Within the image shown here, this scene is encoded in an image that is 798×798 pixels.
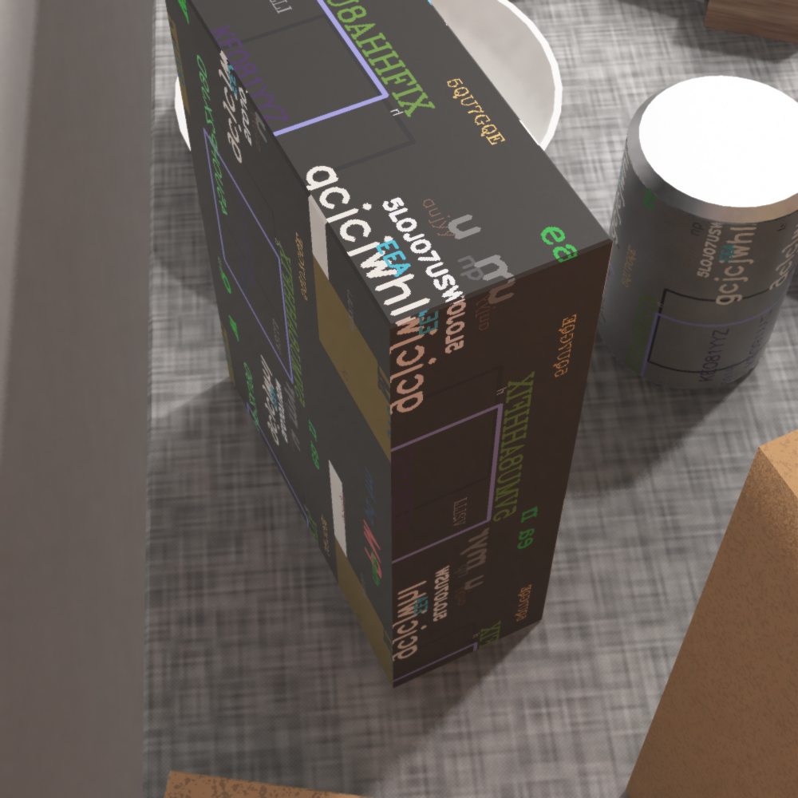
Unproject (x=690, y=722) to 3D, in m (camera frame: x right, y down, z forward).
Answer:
(0.084, 0.093, 0.407)

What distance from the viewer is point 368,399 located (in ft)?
1.24

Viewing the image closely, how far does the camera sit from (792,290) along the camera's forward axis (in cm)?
61.4

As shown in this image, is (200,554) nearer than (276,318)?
No

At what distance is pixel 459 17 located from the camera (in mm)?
673

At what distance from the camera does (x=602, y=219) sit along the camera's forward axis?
637 mm

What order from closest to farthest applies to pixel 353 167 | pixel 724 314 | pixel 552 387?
pixel 353 167 → pixel 552 387 → pixel 724 314

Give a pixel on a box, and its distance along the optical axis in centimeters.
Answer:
(395, 304), 33.6 centimeters

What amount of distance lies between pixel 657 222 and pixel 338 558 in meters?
0.17

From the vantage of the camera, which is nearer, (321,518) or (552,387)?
(552,387)

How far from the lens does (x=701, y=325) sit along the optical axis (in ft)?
1.78

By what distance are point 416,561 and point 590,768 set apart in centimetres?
11.4

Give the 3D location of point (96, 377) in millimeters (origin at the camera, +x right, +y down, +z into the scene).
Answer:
(-245, -18, 1146)

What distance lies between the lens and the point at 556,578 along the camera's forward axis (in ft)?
1.75

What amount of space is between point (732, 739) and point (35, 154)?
715mm

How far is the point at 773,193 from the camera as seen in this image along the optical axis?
497 millimetres

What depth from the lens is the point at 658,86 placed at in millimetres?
686

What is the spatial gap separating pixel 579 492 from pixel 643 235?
0.10 metres
